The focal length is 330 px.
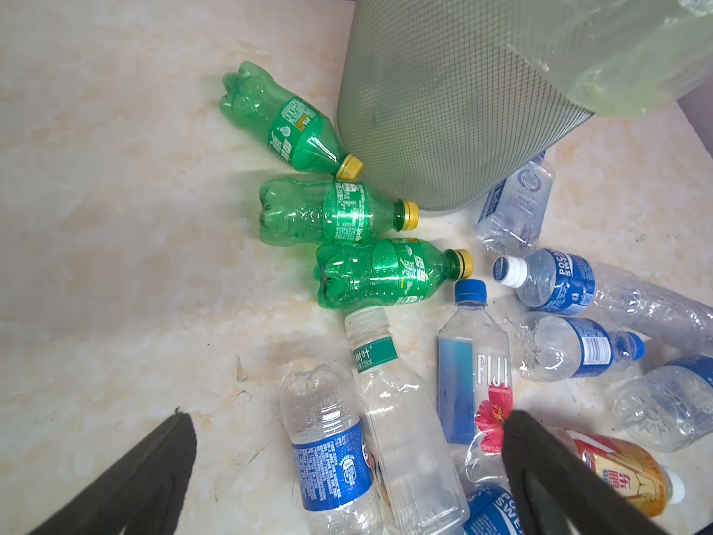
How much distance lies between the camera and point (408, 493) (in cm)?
25.5

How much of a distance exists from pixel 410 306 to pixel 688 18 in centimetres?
27.3

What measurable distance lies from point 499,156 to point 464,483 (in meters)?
0.274

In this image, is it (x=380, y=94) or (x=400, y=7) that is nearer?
(x=400, y=7)

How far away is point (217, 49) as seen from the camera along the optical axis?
0.384 meters

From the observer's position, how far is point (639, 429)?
0.359 m

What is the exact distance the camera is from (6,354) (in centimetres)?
25.3

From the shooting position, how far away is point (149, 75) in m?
0.350

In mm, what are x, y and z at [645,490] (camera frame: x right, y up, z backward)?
(247, -179, -305)

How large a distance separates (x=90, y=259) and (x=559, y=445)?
0.354 metres

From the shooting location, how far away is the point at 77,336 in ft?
0.881

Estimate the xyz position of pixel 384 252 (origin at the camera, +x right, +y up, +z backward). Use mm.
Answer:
(26, 14, -304)

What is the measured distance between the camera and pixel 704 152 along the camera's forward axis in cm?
58.5

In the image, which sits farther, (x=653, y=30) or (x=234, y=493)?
(x=234, y=493)

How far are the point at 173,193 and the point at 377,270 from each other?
0.217 m

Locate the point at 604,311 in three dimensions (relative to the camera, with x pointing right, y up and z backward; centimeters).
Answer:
(26.7, -4.3, -36.9)

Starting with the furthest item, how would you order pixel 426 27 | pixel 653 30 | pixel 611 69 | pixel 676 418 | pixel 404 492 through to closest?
pixel 676 418
pixel 404 492
pixel 426 27
pixel 611 69
pixel 653 30

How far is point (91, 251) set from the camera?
0.944 feet

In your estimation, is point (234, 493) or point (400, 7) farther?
point (234, 493)

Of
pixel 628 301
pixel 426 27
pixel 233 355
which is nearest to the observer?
pixel 426 27

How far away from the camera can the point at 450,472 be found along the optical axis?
0.881 ft

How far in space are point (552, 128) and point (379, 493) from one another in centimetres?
29.7

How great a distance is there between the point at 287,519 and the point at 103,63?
0.461 m
